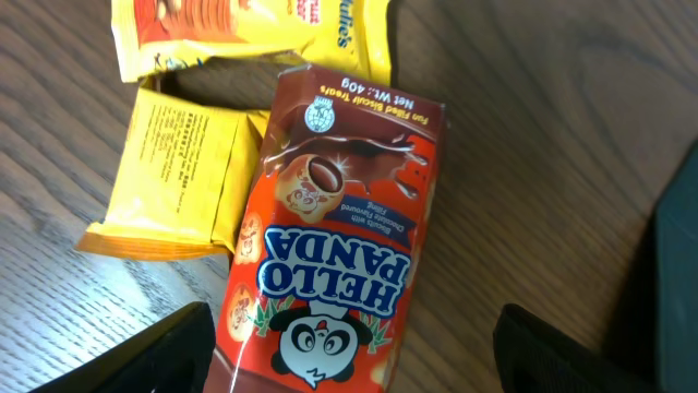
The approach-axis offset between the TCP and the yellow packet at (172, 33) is 9 centimetres.
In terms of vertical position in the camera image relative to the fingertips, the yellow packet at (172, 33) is further up.
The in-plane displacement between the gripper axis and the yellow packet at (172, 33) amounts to 7 centimetres to the left and 7 centimetres up.
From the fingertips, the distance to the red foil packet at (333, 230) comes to 5 centimetres.
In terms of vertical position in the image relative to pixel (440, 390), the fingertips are further up.
